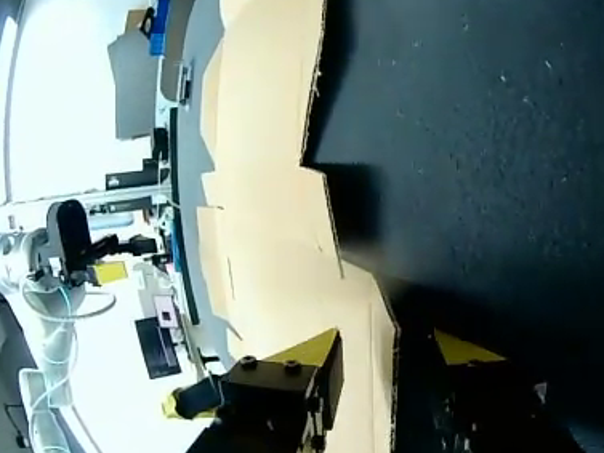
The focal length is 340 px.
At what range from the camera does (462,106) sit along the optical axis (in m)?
0.075

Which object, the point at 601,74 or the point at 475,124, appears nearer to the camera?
the point at 601,74

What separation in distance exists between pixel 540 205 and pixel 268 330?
0.219m

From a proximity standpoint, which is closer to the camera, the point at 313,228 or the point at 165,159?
the point at 313,228

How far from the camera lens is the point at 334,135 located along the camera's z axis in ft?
0.430

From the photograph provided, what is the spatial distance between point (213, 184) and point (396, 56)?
0.280 meters

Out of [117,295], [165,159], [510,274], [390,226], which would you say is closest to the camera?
[510,274]

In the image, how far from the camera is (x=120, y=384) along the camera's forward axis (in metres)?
2.783

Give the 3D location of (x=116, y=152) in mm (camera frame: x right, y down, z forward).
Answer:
(-1805, -646, 2808)

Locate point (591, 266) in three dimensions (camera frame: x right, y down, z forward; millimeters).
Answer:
(57, 9, 49)

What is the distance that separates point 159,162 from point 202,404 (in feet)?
6.610

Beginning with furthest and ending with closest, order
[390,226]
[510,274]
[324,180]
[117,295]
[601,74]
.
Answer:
[117,295] → [324,180] → [390,226] → [510,274] → [601,74]

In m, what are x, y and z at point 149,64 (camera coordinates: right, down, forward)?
(-1.466, -1.390, 2.597)

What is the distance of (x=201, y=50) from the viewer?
44.5cm

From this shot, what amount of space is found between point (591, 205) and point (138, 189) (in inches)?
59.03

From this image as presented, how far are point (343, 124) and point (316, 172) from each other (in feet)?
0.083

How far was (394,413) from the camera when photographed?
11.2cm

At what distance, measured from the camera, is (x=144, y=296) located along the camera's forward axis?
10.462ft

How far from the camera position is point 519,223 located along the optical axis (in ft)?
0.211

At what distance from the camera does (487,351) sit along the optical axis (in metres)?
0.076

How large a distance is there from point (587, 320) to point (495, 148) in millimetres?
46

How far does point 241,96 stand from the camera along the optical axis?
0.235 meters

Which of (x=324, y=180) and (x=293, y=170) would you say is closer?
(x=324, y=180)
